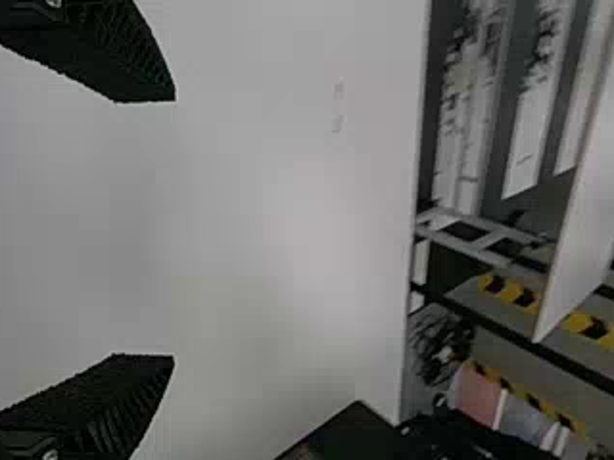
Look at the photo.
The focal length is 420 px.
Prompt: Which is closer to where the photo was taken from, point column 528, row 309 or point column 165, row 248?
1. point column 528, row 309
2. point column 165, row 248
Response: 2.

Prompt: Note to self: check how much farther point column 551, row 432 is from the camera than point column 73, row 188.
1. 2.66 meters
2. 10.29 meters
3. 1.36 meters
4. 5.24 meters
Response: 4.

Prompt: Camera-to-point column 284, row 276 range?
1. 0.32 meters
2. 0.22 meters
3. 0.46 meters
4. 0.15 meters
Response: 3.

